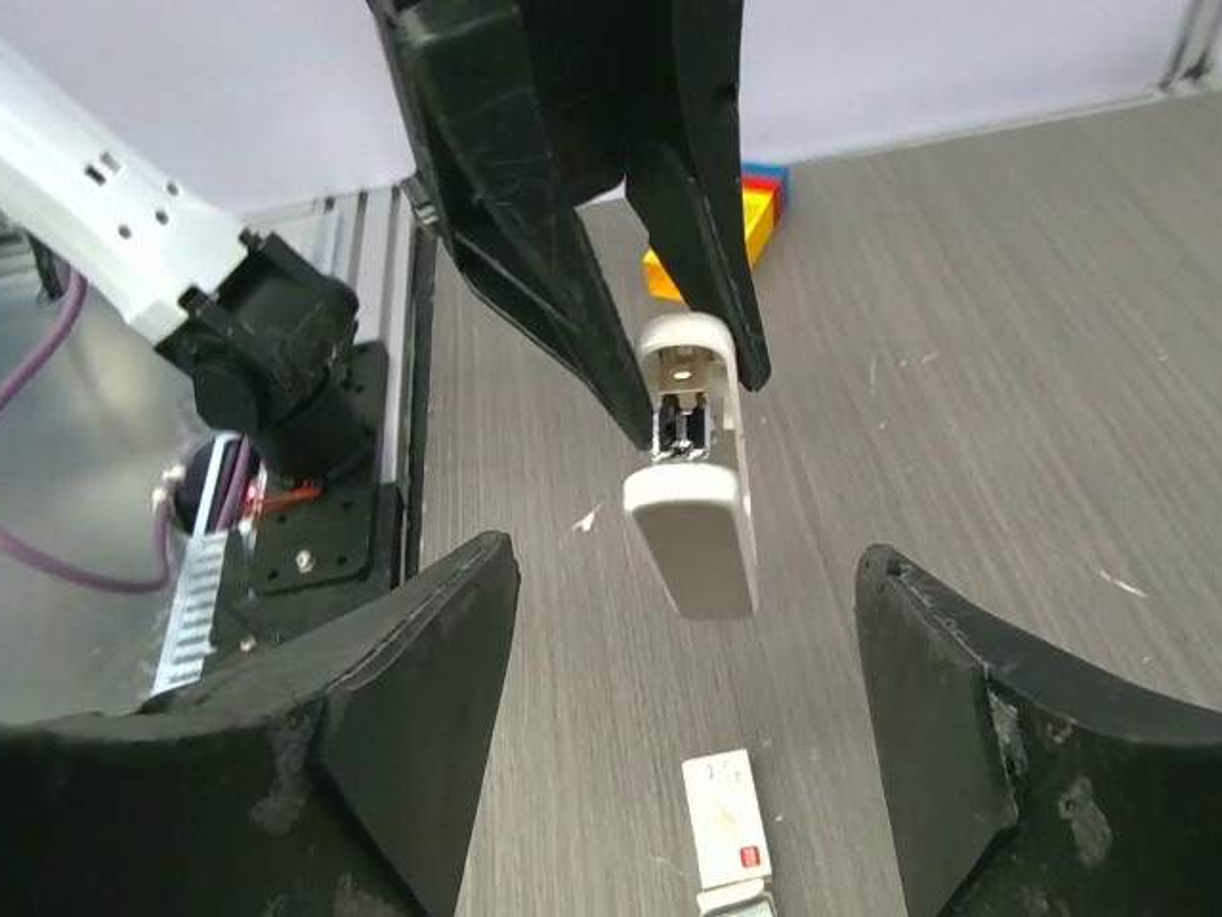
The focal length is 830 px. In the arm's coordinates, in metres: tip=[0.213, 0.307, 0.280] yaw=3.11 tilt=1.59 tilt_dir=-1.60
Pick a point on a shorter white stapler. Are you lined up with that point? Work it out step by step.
Shorter white stapler: pixel (686, 497)
Going straight down, the gripper lands at: (738, 903)
Gap right in the picture ≈ -0.003 m
Gap up in the picture ≈ 0.038 m
Picture right, in the arm's axes = (cos(yaw), sin(yaw)) = (cos(3.11), sin(3.11)) = (-1.000, 0.032)
Picture up, in the arm's axes = (-sin(yaw), cos(yaw)) = (-0.032, -1.000)
Move = gap right × picture right + gap up × picture up = -0.003 × (-1.000, 0.032) + 0.038 × (-0.032, -1.000) = (0.002, -0.038) m
New position = tip + move = (0.213, 0.307) + (0.002, -0.038) = (0.215, 0.269) m
Length of the move = √(0.002² + (-0.038)²) = 0.038 m
Lined up (within 0.02 m)? 0.038 ≥ 0.02, so no
